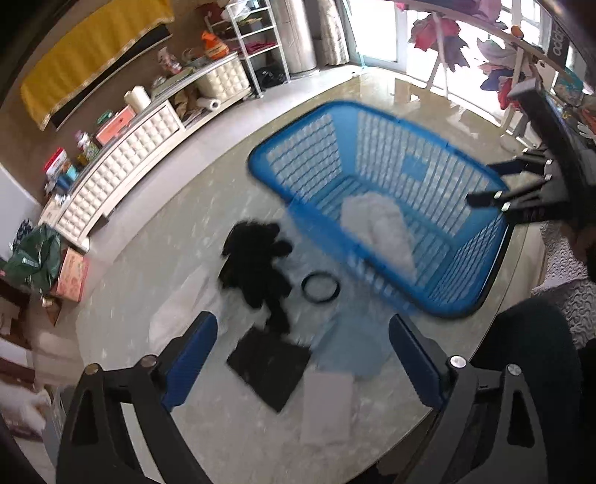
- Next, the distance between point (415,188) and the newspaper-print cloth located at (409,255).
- The camera can't see the newspaper-print cloth from here.
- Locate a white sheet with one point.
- (326,406)
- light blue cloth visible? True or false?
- true
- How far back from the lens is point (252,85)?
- about 132.5 centimeters
